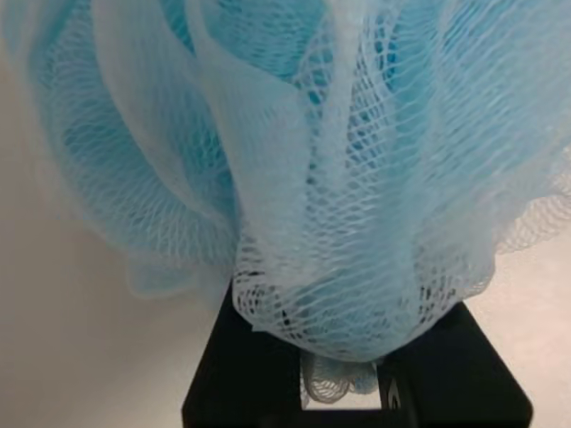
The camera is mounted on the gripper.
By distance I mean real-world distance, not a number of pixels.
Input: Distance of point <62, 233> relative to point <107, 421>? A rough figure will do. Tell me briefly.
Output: The straight-line distance between point <107, 421> and point <62, 233> is 80 mm.
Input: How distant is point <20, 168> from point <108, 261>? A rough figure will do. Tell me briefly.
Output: distance from point <108, 261> to point <20, 168> is roughly 55 mm
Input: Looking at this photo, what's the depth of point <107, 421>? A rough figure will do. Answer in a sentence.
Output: Relative to the camera, point <107, 421> sits at a depth of 190 mm.
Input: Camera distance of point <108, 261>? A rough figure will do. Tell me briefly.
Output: The distance between the lens and point <108, 261> is 190 mm.
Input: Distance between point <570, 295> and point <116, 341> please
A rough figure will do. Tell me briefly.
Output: The distance separating point <570, 295> and point <116, 341> is roughly 186 mm.
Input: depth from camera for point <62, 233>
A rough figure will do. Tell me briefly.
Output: Measured from the camera, point <62, 233> is 191 mm away.
